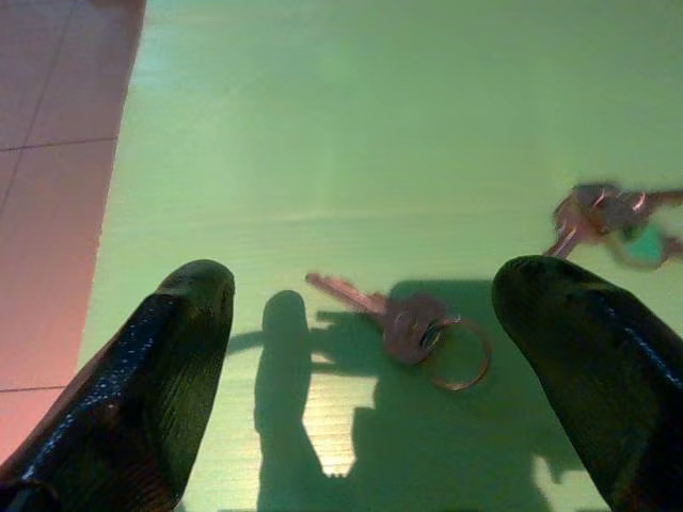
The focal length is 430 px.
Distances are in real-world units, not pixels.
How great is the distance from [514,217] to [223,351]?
113 mm

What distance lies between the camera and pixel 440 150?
17.0 cm

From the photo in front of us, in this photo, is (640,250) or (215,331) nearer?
(215,331)

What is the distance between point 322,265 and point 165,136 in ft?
0.30

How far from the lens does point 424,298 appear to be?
0.14 meters

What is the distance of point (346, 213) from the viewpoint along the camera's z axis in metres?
0.16

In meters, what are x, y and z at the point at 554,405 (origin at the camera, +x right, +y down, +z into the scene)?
(0.042, 0.031, 0.085)

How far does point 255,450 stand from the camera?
0.422 ft

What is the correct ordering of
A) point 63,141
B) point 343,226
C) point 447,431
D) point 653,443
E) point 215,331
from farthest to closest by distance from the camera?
point 63,141, point 343,226, point 447,431, point 215,331, point 653,443

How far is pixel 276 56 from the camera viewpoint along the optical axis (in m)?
0.20

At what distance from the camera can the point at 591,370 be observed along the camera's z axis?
7.1 centimetres

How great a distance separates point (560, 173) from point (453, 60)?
2.76 inches

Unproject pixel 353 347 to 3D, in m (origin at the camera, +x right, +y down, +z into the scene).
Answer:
(0.004, 0.031, 0.140)

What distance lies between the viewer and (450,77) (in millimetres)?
185

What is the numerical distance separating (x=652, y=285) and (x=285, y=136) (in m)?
0.14

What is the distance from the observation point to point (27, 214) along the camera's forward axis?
2.760 ft

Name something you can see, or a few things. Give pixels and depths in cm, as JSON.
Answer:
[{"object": "key", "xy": [401, 317], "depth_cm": 14.1}]
